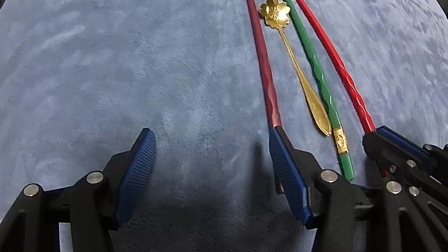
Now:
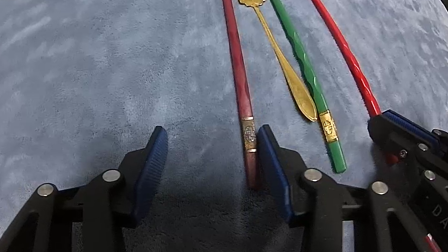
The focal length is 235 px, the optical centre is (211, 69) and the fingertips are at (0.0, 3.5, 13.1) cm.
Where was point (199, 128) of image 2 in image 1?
[231, 138]
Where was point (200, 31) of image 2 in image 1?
[231, 50]
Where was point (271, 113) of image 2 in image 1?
[292, 127]
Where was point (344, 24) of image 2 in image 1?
[358, 47]
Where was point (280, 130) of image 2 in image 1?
[299, 142]
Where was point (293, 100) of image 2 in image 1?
[311, 117]
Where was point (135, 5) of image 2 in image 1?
[170, 21]
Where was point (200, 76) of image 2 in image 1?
[231, 91]
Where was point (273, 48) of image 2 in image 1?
[295, 68]
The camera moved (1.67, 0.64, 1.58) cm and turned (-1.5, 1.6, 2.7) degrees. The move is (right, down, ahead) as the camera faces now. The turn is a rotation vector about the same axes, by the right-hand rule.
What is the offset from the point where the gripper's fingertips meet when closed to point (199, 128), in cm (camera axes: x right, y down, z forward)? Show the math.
In image 1: (231, 138)
Lens distortion: too large to triangulate
Estimated depth ≈ 12.6 cm
Right of the camera = (x - centre x) × depth / focal length = (199 - 211) × 12.6 / 235 = -0.6 cm
Down from the camera = (y - centre y) × depth / focal length = (128 - 69) × 12.6 / 235 = 3.2 cm
Offset = (right, down, depth) - fingertips = (-0.6, 3.2, 12.6) - (0.0, 3.5, 13.1) = (-0.6, -0.3, -0.5) cm
Between the fingers? yes
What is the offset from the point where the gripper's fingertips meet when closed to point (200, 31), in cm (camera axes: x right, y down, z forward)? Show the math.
In image 1: (231, 50)
Lens distortion: small
Corrected for the turn = (231, 50) rotated by (1.5, -1.6, -2.7) degrees = (223, 43)
Parallax in x = 223 - 200 = 23 px
Pixels from centre = 223 - 211 = 12 px
Depth = (focal length × move right - pixels from centre × move ahead) / parallax = (235 × 1.67 - 12 × 1.58) / 23 = (392.45 - 18.96) / 23 = 373.49 / 23 = 16.2 cm
Right of the camera = (x - centre x) × depth / focal length = (200 - 211) × 16.2 / 235 = -0.8 cm
Down from the camera = (y - centre y) × depth / focal length = (31 - 69) × 16.2 / 235 = -2.6 cm
Offset = (right, down, depth) - fingertips = (-0.8, -2.6, 16.2) - (0.0, 3.5, 13.1) = (-0.8, -6.1, 3.1) cm
Between the fingers? no
